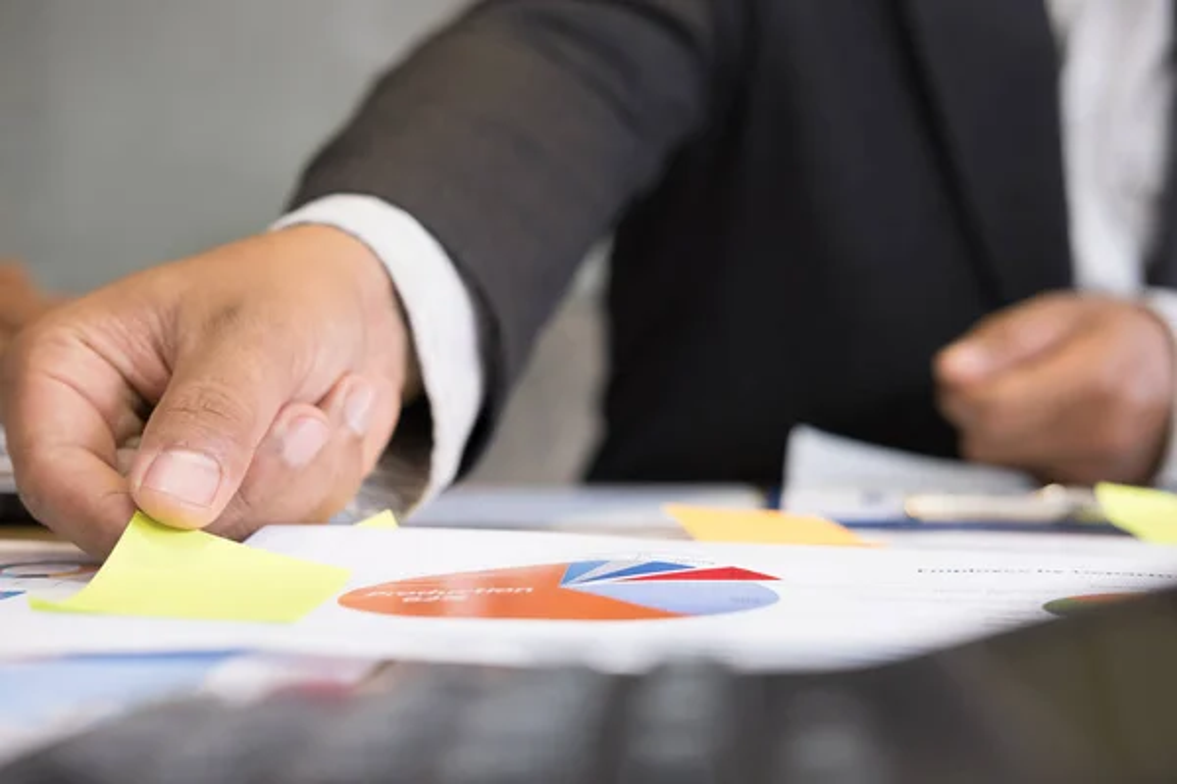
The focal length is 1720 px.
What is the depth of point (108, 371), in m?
0.49
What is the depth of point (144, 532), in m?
0.44
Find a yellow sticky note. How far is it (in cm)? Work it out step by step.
Position in the image: (199, 581)
Edge pixels: (30, 600), (344, 581)
Span in the image = √((344 − 30)² + (600 − 581)²) = 315 px
Physical span ≈ 7.6 cm
Depth = focal length × physical span / span in the image = 1720 × 7.6 / 315 = 41.5 cm
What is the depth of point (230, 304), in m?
0.50
